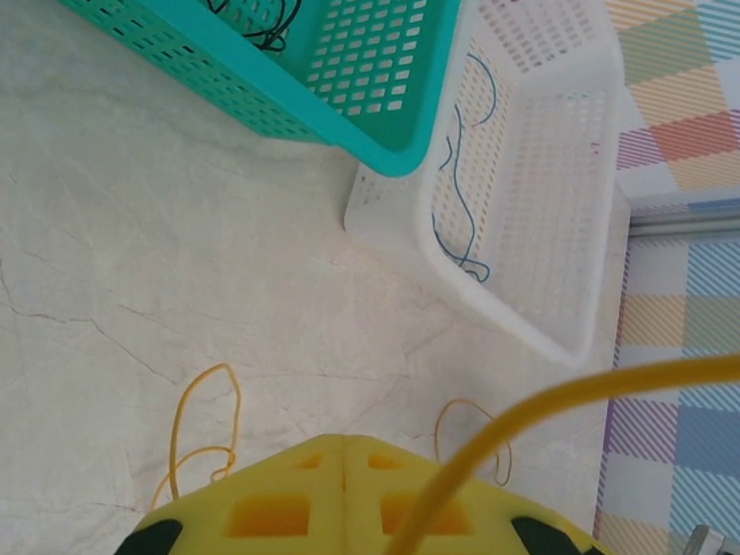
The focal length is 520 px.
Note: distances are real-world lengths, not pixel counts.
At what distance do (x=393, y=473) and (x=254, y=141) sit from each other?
0.288 meters

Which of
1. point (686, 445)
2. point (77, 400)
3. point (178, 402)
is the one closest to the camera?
point (77, 400)

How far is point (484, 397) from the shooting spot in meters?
0.533

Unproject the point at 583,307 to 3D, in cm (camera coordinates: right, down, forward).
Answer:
(18.4, 2.6, 45.9)

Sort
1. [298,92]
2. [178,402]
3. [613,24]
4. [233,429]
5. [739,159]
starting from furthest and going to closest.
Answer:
1. [739,159]
2. [613,24]
3. [233,429]
4. [178,402]
5. [298,92]

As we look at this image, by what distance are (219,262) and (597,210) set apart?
35.1 cm

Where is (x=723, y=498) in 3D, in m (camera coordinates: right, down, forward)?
(0.470, 0.295, 0.724)

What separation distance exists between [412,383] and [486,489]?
1.247 ft

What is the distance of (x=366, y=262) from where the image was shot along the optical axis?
40.6 cm

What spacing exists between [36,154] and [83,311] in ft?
0.257

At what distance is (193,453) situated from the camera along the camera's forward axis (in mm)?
296

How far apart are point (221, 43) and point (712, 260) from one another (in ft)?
2.913

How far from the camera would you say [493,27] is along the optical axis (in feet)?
1.698

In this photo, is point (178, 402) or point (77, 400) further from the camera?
point (178, 402)

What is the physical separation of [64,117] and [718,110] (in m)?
0.710

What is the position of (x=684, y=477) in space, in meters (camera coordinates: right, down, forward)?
(0.441, 0.280, 0.757)

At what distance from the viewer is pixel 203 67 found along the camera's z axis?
0.791 ft

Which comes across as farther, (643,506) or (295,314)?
(643,506)

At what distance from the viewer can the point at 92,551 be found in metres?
0.254

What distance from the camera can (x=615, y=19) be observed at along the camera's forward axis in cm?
55.8

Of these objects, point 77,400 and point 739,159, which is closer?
point 77,400

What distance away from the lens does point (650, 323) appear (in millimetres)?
867

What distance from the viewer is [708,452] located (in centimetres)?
75.3
